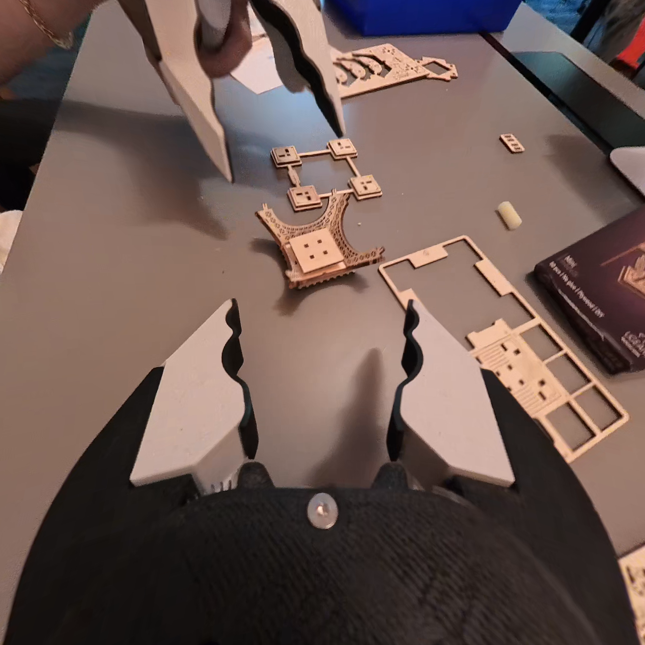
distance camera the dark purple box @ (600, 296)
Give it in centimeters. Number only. 18.8
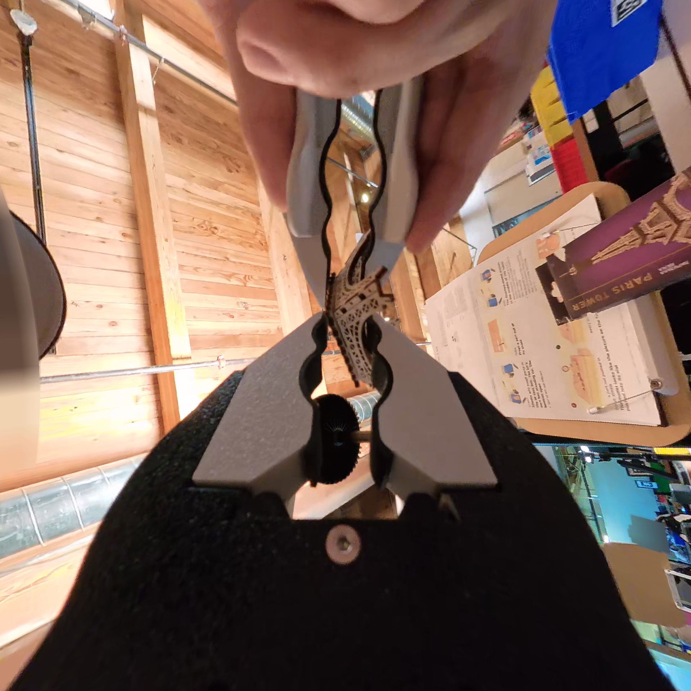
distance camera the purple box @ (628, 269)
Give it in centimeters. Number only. 31.5
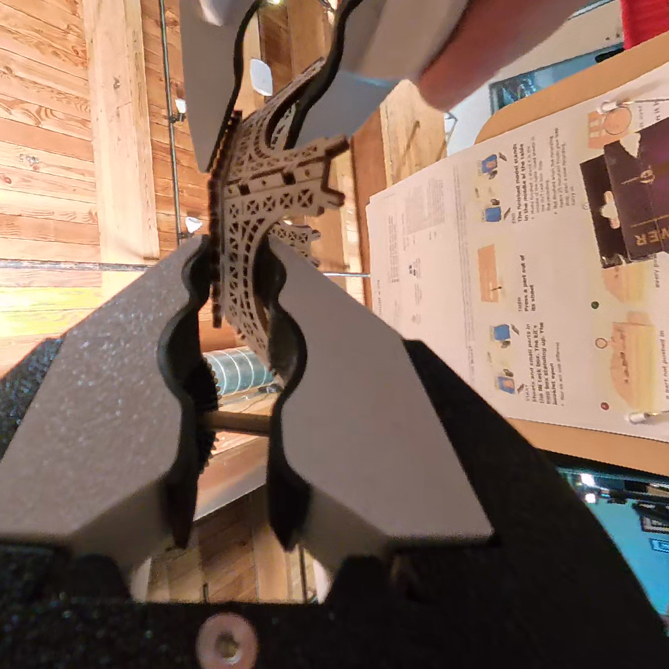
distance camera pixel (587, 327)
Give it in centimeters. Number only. 50.6
